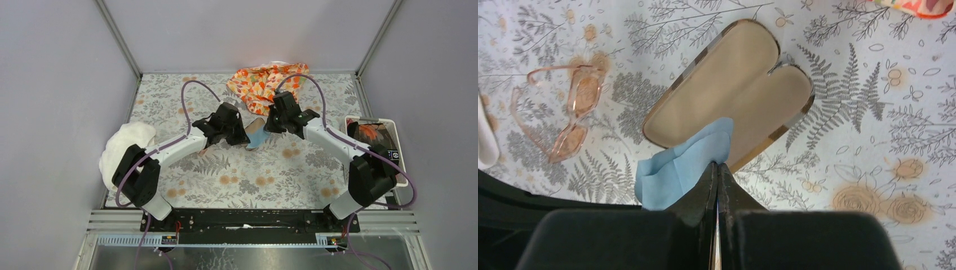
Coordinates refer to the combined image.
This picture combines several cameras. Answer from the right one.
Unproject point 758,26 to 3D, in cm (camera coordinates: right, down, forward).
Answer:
(3.7, -10.4, 22.6)

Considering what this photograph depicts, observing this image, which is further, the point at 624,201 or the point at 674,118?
the point at 624,201

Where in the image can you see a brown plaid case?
[731, 96]

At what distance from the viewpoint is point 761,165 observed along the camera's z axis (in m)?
0.26

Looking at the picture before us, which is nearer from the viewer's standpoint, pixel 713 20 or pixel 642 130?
pixel 713 20

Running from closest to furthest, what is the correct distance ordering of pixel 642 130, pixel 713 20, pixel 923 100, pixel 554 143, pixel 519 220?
pixel 519 220, pixel 923 100, pixel 713 20, pixel 642 130, pixel 554 143

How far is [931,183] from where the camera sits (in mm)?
208

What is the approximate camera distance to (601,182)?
0.36 metres

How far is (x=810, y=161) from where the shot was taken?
242 mm

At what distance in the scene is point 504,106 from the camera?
1.310 feet

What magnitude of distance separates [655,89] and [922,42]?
0.25 m

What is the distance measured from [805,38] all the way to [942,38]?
10.0cm

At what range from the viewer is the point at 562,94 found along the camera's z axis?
0.34m

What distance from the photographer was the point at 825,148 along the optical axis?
0.765 ft

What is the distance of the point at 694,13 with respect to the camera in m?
0.25

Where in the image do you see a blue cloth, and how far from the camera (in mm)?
[672,169], 172 mm

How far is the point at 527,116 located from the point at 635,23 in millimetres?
253

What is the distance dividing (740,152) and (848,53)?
133mm

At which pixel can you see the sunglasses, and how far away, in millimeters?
(587, 92), 327 millimeters

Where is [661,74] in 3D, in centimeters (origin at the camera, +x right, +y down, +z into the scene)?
(-6.6, -7.3, 27.9)
